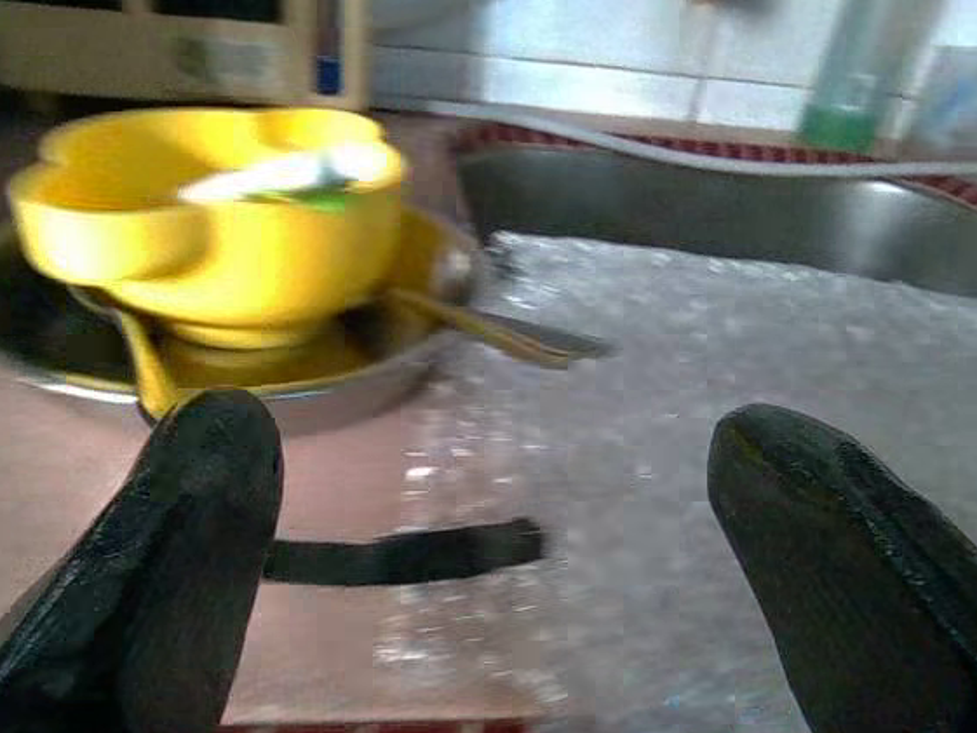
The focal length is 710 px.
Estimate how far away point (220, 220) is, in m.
0.184
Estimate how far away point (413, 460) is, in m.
0.188
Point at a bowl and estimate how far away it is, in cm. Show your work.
Pixel: (237, 274)
Opposite edges: (18, 228), (397, 228)
Apparent span = 397 - 18 = 379 px
Real span ~ 10.3 cm
Depth = focal length * real span / apparent span = 710 * 10.3 / 379 = 19.3 cm
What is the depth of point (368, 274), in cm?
21.9
